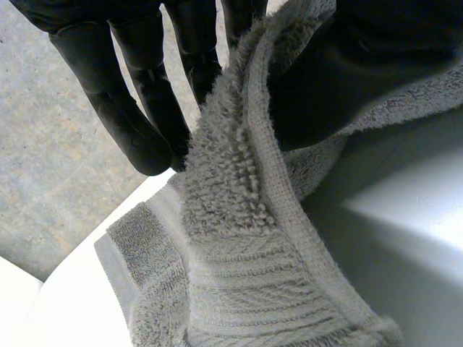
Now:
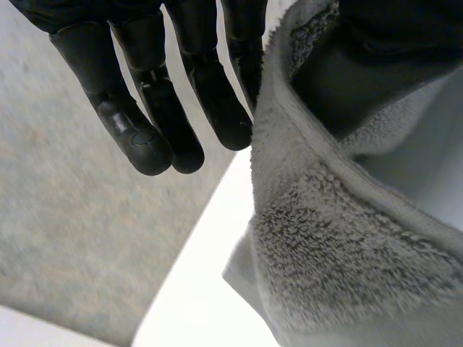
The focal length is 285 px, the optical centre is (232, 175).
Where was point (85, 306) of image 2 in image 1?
[7, 227]
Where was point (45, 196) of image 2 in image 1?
out of view
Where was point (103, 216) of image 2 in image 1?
[48, 140]
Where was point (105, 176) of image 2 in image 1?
[61, 99]
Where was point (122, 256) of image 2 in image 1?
[60, 188]
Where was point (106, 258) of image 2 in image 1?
[42, 184]
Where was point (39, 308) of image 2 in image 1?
out of view
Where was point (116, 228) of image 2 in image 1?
[60, 157]
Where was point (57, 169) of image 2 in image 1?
[6, 74]
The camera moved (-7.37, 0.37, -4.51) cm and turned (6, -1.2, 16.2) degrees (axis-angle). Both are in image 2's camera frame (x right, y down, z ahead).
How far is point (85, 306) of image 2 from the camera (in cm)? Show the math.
In image 1: (7, 227)
Lens distortion: small
Without the rotation = (7, 227) rotated by (-6, 1.2, -16.2) degrees = (36, 319)
Disparity in x = 36 − 85 = -49 px
Pixels from centre = 36 − 232 = -196 px
Depth = (focal length × move right − pixels from centre × move ahead) / disparity = (285 × (-7.37) − (-196) × (-4.51)) / (-49) = (-2100.45 − 883.96) / (-49) = -2984.41 / (-49) = 60.9 cm
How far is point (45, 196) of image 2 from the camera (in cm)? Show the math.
In image 1: out of view, so can't triangulate
Estimated depth ≈ 59.2 cm
